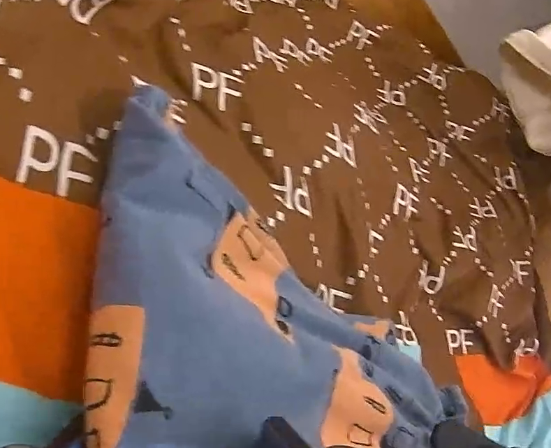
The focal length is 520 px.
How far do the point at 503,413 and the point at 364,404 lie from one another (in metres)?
0.305

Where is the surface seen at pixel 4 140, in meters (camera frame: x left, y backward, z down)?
(0.090, -0.157, -0.031)

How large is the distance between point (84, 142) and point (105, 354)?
9.2cm

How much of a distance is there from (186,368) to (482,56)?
0.807m

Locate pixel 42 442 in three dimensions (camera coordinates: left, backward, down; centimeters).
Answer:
(6.1, -11.9, 5.8)

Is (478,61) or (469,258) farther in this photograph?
(478,61)

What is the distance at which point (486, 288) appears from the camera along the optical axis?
455 millimetres

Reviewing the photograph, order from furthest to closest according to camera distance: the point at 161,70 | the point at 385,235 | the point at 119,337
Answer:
the point at 385,235
the point at 161,70
the point at 119,337

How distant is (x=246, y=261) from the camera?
218 millimetres

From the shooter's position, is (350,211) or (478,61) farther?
(478,61)

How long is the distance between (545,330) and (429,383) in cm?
34.9

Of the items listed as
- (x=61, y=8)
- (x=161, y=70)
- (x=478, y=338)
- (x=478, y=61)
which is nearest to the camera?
(x=61, y=8)

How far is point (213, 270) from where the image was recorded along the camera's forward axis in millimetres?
196

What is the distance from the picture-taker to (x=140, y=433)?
0.125 metres

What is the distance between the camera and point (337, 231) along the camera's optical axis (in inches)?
13.21

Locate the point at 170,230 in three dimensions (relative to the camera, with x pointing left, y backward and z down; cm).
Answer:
(3.5, -17.3, 0.2)

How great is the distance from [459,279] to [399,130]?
0.154 m

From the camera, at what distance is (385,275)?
1.265ft

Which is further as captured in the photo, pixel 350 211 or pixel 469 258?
pixel 469 258

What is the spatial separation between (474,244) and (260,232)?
0.974ft

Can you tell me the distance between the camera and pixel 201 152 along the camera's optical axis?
0.250 metres

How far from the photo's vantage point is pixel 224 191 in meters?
0.227

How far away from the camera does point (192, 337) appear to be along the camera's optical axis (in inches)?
6.04
